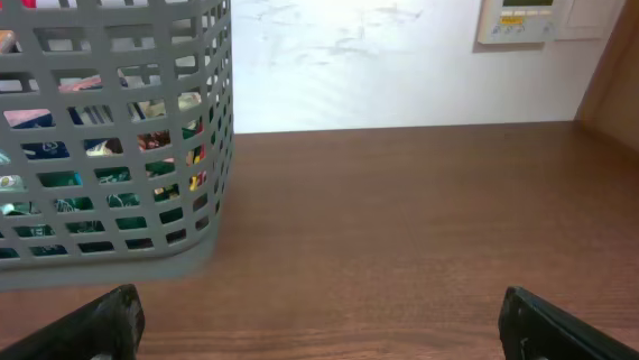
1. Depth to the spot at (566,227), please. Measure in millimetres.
Roughly 392 mm from the viewpoint.
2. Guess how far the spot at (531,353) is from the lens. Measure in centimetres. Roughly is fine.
That's 8 cm.
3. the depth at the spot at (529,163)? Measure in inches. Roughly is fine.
Approximately 20 in.
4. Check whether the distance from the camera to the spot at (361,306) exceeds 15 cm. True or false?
true
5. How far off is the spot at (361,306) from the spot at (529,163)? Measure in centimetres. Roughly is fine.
They're about 37 cm apart.
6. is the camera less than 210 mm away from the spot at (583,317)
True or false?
false
